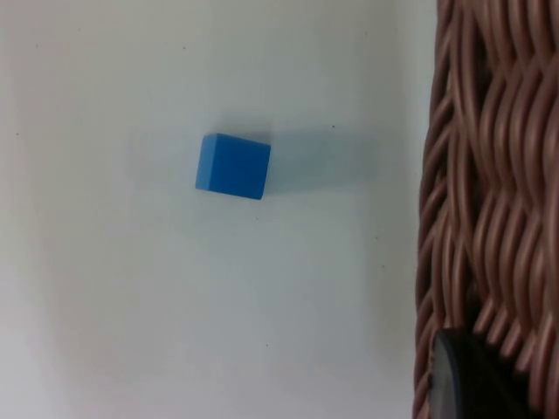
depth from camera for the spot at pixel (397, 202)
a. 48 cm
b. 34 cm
b. 34 cm

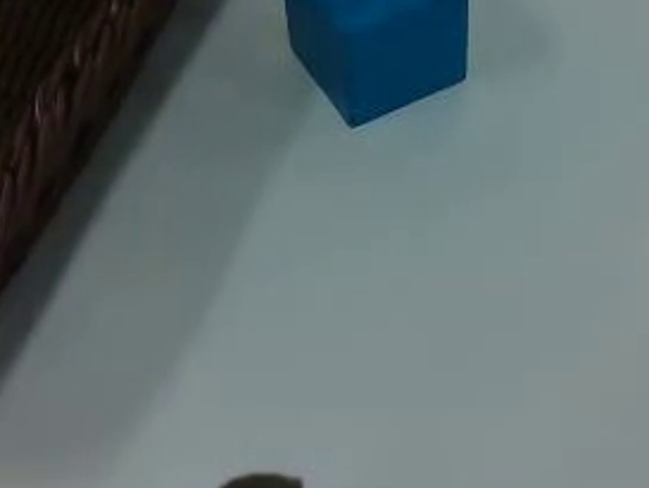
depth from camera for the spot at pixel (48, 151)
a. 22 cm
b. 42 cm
b. 42 cm

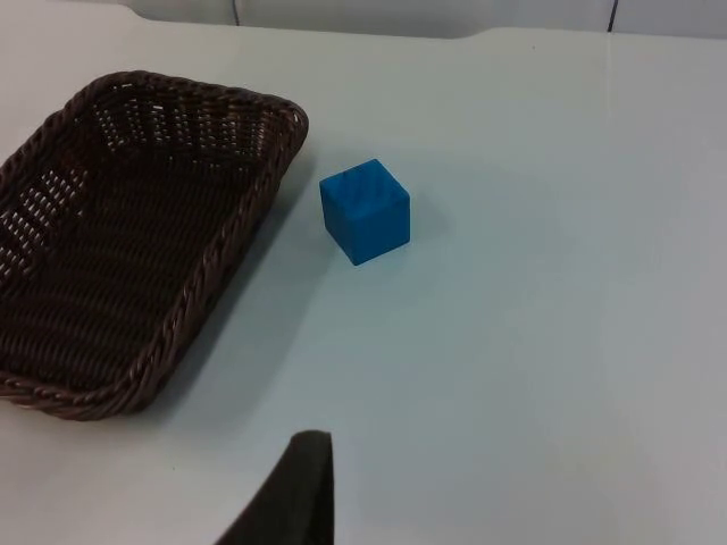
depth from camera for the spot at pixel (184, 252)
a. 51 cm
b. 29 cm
a. 51 cm

